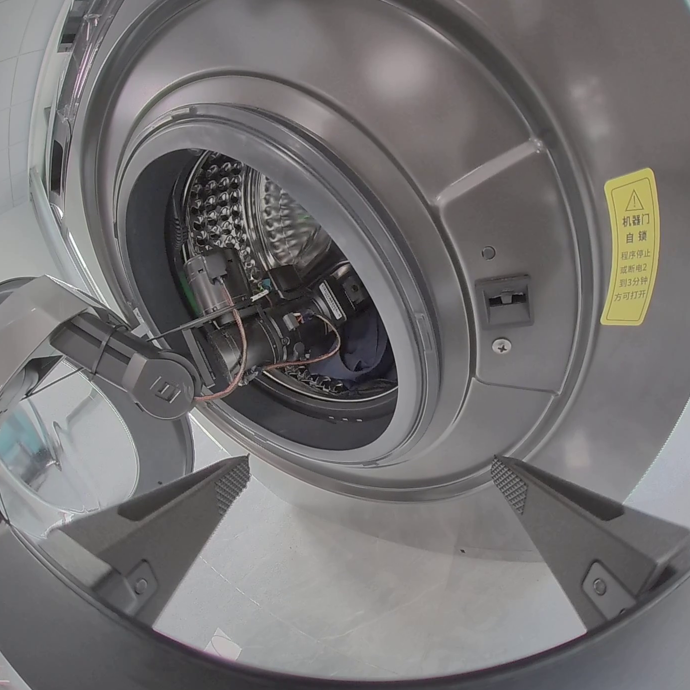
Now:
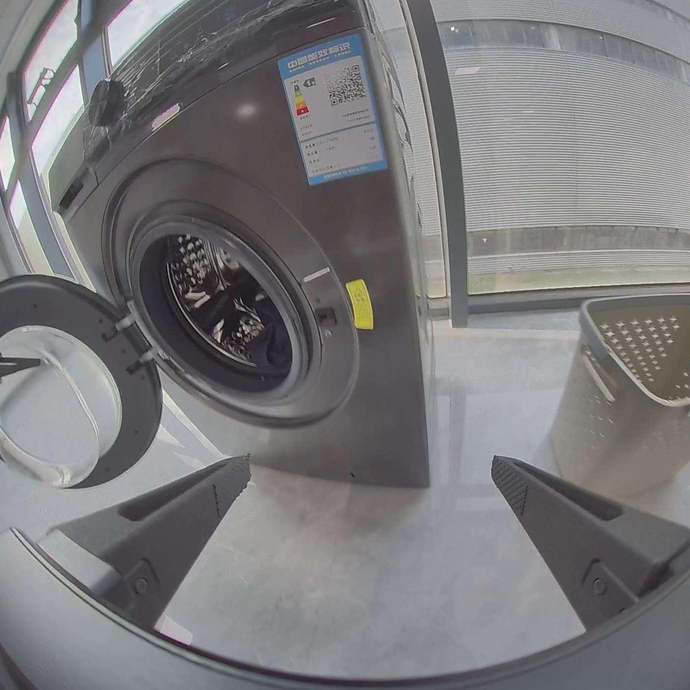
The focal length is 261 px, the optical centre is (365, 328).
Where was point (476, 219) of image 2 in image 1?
hidden
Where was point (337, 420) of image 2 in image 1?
[467, 500]
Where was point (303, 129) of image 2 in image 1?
out of view
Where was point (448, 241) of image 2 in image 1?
hidden
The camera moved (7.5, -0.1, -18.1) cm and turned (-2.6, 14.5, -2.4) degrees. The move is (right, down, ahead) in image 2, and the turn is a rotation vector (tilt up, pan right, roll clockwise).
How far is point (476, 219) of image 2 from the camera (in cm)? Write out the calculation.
Same point in image 1: hidden, so can't triangulate
Estimated depth ≈ 85.5 cm
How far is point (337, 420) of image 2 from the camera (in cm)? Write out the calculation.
Same point in image 1: (467, 500)
Lens distortion: too large to triangulate
Estimated depth ≈ 40.0 cm
